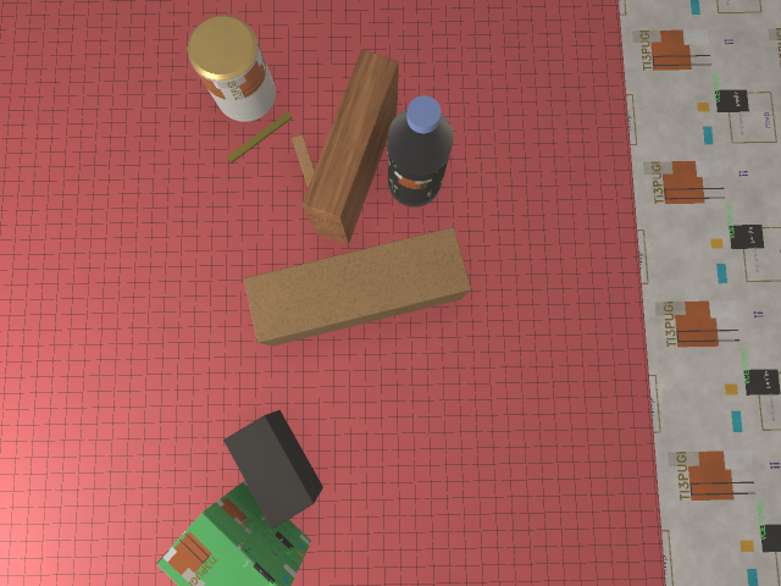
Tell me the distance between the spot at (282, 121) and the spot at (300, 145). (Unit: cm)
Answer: 5.3
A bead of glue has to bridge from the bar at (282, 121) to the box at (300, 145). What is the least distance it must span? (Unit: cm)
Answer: 3.1
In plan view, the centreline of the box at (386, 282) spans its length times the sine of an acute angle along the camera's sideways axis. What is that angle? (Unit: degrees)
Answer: 75
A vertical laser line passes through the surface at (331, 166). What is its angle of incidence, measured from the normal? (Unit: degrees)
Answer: 0
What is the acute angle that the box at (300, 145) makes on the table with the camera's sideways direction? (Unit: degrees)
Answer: 71
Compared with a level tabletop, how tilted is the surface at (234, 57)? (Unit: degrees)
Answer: 0
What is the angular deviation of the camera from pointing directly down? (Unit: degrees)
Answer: 8
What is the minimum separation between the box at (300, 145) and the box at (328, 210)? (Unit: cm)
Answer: 1.4
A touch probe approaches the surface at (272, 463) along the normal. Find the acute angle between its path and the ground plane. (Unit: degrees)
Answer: 90
